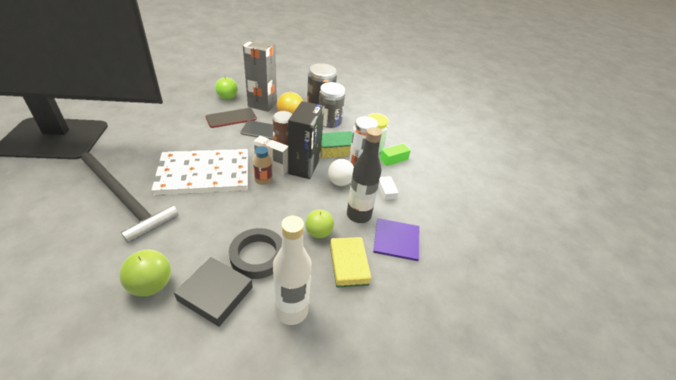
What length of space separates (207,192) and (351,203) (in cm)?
34.3

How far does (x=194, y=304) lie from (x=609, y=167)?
46.81 inches

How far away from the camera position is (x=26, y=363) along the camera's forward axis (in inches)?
22.21

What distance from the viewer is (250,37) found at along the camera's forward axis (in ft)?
5.254

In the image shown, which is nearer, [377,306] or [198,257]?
[377,306]

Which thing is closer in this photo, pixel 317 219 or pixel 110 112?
pixel 317 219

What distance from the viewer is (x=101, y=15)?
30.30 inches

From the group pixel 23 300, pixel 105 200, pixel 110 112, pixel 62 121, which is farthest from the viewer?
pixel 110 112

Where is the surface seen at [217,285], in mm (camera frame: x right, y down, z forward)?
(-216, 172, 662)

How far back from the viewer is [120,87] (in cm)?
87.8

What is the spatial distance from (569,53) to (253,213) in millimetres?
1799

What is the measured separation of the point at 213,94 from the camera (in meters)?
1.212

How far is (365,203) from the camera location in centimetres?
80.2

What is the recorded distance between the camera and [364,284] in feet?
2.352

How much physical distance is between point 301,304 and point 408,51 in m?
1.362

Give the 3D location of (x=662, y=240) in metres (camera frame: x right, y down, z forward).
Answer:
(0.787, 0.122, 0.892)

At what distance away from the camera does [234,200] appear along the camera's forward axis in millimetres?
862
